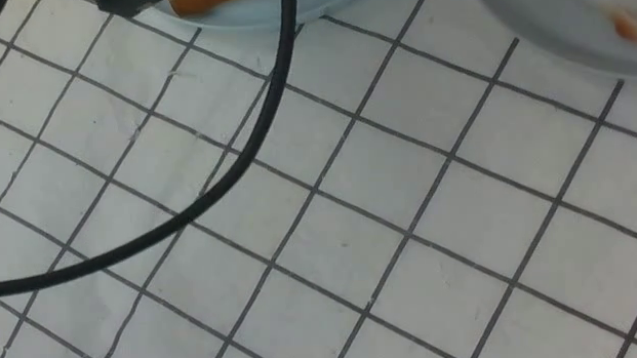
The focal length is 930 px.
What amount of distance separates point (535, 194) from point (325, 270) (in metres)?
0.095

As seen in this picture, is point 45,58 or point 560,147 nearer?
point 560,147

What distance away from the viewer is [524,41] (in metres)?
0.416

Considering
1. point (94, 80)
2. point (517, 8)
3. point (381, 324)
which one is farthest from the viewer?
point (94, 80)

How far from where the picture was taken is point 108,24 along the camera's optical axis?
0.483 meters

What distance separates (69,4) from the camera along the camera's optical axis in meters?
0.493

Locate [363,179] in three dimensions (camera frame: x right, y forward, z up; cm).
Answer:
(2.0, 42.8, 0.0)

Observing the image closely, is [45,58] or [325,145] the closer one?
[325,145]

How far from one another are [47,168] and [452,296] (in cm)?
21.0

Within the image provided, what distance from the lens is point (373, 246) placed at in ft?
1.365

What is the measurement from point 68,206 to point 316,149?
0.127 metres

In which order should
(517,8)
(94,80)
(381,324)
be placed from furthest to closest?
1. (94,80)
2. (517,8)
3. (381,324)

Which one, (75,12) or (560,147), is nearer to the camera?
(560,147)

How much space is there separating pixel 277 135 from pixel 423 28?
0.275ft

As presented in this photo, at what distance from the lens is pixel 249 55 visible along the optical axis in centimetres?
46.1

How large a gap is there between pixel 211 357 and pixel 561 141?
7.04 inches

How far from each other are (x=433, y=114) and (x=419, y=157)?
2.1cm

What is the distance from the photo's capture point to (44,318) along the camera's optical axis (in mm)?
434

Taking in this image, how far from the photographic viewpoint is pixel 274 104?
434 mm

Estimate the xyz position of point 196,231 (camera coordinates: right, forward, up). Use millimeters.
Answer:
(-57, 435, -25)

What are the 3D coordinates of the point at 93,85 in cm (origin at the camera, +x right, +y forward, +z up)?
(-11.5, 47.3, 4.8)

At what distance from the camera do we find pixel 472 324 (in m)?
0.397

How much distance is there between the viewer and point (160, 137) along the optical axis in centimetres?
45.5
